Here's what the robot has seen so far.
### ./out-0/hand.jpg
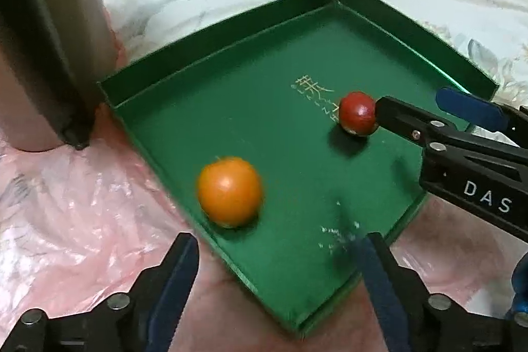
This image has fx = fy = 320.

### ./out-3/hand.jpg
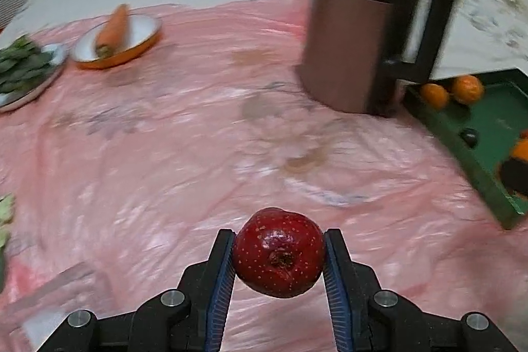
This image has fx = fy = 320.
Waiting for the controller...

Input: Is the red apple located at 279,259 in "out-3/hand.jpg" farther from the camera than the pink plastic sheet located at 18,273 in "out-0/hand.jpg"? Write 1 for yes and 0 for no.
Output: 0
